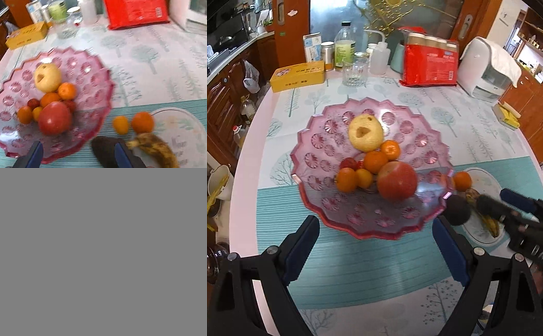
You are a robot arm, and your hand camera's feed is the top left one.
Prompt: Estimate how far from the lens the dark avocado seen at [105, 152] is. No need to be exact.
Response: Looks like 19 cm.

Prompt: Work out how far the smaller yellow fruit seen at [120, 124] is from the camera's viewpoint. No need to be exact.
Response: 24 cm from the camera.

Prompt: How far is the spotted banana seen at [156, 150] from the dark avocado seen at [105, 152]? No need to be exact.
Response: Approximately 9 cm.

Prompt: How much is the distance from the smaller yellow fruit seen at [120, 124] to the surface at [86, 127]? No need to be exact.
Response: ~6 cm

